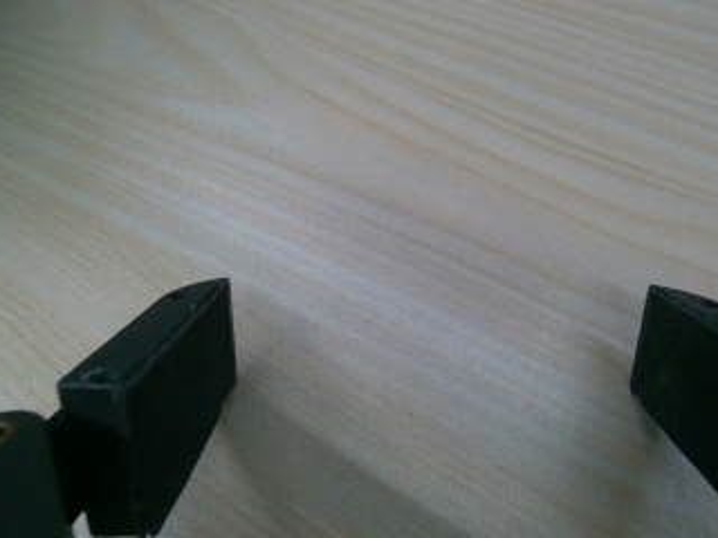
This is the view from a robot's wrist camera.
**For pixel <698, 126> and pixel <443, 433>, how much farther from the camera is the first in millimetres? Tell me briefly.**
34 mm.

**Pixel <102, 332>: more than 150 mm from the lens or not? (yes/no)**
no

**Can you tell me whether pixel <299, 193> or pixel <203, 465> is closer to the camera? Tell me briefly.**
Pretty sure it's pixel <203, 465>.

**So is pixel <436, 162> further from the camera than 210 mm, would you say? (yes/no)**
no

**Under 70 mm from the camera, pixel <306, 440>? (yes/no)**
no

